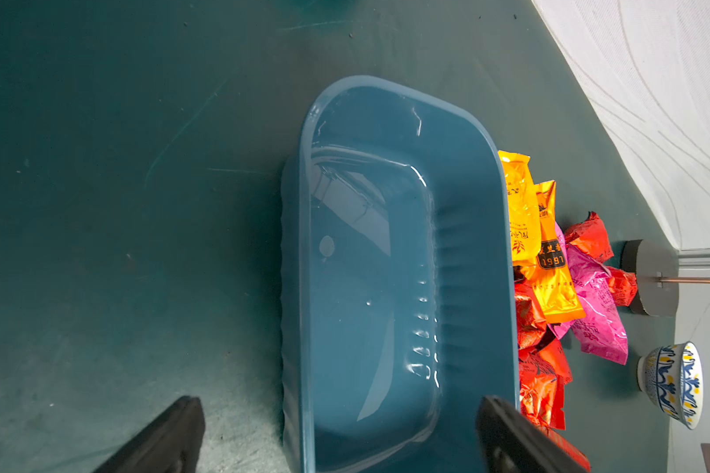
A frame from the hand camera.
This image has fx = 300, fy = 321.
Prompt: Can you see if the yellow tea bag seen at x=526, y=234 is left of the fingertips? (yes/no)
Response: No

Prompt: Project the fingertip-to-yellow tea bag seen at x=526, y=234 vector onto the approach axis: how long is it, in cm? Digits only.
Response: 18.7

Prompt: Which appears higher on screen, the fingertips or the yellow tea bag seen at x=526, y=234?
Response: The yellow tea bag seen at x=526, y=234

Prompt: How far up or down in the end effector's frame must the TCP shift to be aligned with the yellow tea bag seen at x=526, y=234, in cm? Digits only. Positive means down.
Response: 2.2

